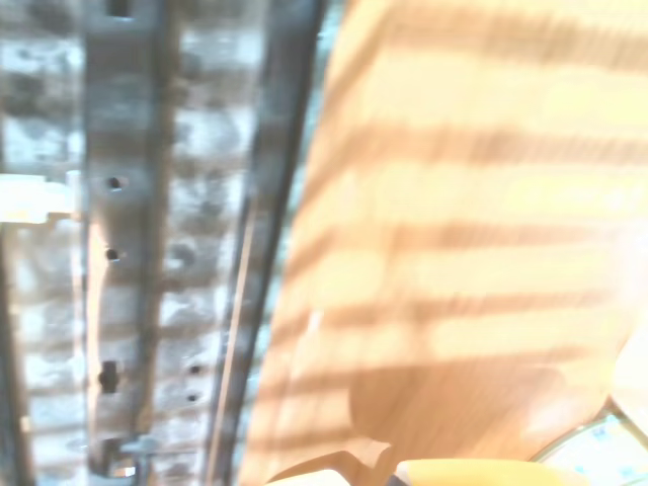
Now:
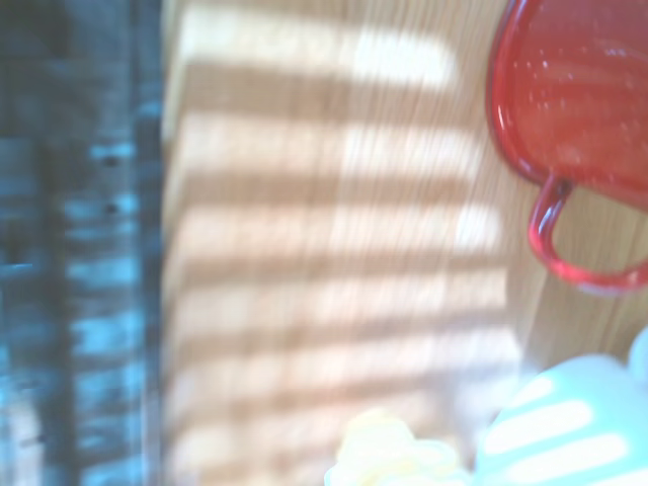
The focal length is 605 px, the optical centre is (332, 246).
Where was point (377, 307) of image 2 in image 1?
[605, 117]
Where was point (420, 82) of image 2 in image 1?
out of view
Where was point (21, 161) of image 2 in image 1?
out of view
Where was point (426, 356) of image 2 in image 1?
[633, 197]
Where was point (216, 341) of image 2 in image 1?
[403, 133]
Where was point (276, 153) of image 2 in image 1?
out of view
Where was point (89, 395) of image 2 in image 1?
[187, 206]
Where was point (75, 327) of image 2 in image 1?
[179, 118]
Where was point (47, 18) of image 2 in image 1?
out of view
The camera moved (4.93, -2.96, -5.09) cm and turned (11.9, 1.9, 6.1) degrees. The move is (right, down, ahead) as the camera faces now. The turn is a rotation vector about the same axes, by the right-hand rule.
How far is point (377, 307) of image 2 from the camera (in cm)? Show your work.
In image 1: (605, 117)
Lens distortion: small
Corrected for the turn = (605, 117) rotated by (-11.9, -1.9, -6.1) degrees = (566, 219)
Shift in x = 566 − 377 = 189 px
Pixels from centre = 566 − 332 = 234 px
Depth = (focal length × move right − pixels from centre × move ahead) / shift = (605 × 4.93 − 234 × (-5.09)) / 189 = (2982.65 − (-1191.06)) / 189 = 4173.71 / 189 = 22.1 cm
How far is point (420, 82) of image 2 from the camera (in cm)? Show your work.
In image 1: out of view, so can't triangulate
Depth ≈ 19.3 cm
